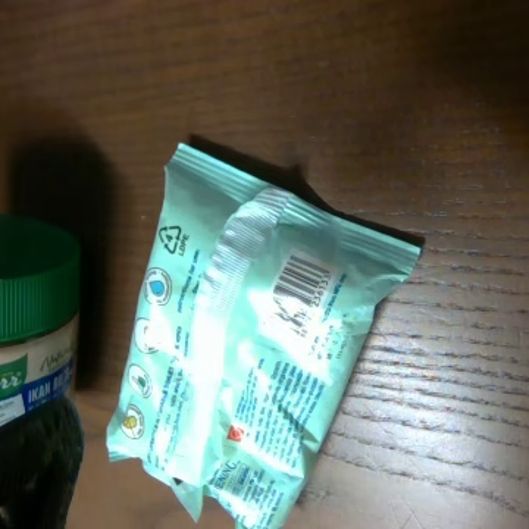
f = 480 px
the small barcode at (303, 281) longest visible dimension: 2.0 cm
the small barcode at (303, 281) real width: 1.4 cm
